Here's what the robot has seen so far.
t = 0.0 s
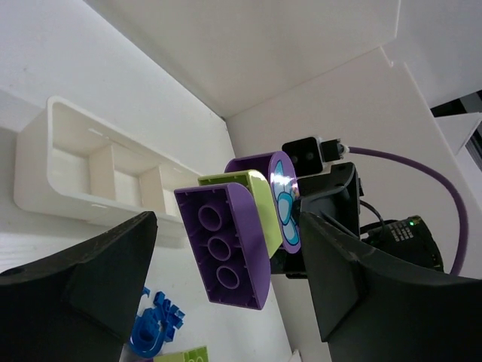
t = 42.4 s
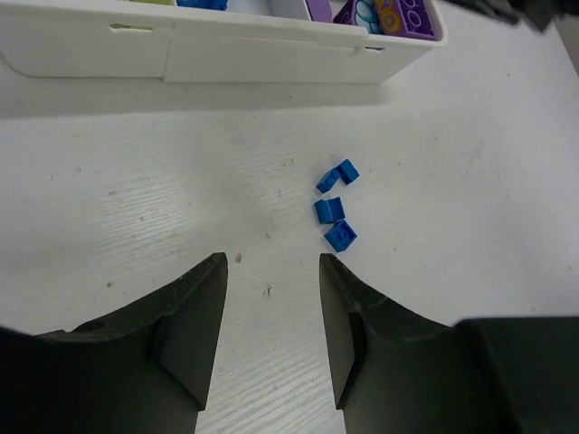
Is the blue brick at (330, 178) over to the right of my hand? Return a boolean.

True

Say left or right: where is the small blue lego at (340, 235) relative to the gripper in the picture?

right

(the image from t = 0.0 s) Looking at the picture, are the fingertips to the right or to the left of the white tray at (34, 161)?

right

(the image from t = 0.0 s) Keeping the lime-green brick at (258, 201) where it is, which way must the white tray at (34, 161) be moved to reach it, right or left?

right

